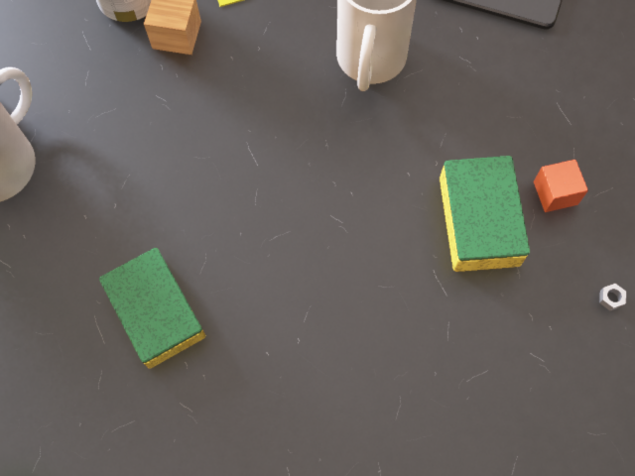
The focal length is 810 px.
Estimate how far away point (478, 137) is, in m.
0.768
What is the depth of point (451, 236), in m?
0.713
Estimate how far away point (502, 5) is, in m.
0.812
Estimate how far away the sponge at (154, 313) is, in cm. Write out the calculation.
True size: about 8.9 cm
Edges: (126, 263), (176, 353)
Size in pixels = sqrt((176 - 126)^2 + (353 - 263)^2) = 103 px
Depth = focal length * true size / size in pixels = 810 * 8.9 / 103 = 70.0 cm
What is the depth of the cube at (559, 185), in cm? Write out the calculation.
True size: about 4.2 cm
Edges: (537, 191), (583, 180)
Size in pixels = sqrt((583 - 537)^2 + (191 - 180)^2) = 47 px
Depth = focal length * true size / size in pixels = 810 * 4.2 / 47 = 72.4 cm
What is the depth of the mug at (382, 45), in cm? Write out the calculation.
True size: about 6.6 cm
Edges: (337, 44), (408, 46)
Size in pixels = sqrt((408 - 337)^2 + (46 - 44)^2) = 71 px
Depth = focal length * true size / size in pixels = 810 * 6.6 / 71 = 75.3 cm
